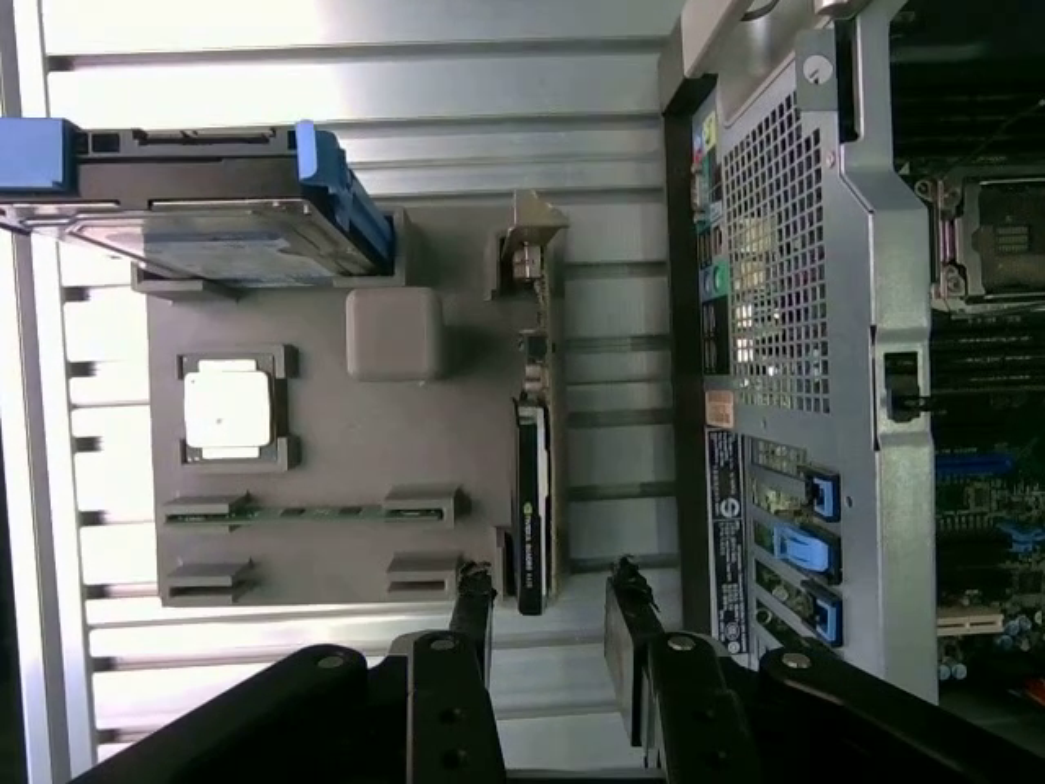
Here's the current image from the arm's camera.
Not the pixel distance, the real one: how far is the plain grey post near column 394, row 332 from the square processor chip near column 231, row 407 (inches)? 6.4in
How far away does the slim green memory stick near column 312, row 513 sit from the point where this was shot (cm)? Somewhere near 32.4cm.
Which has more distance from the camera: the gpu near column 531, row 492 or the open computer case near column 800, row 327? The gpu.
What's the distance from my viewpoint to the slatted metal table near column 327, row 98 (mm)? I'd say 339mm.
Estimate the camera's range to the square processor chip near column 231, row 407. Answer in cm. It's 32.0cm away.
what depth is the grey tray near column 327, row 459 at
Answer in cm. 33.9cm, roughly.
